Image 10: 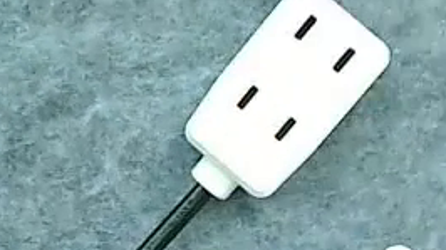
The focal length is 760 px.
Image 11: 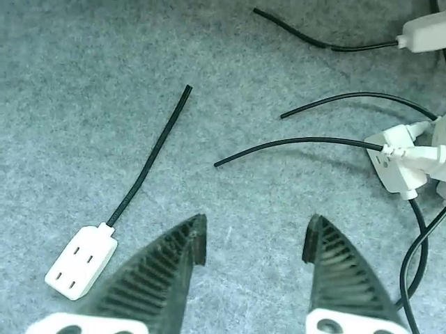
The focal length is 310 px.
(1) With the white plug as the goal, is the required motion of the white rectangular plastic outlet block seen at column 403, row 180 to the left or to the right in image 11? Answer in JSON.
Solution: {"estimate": "left"}
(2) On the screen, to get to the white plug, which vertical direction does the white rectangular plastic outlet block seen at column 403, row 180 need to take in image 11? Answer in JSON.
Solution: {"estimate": "down"}
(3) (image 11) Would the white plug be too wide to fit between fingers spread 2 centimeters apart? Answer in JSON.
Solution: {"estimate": true}
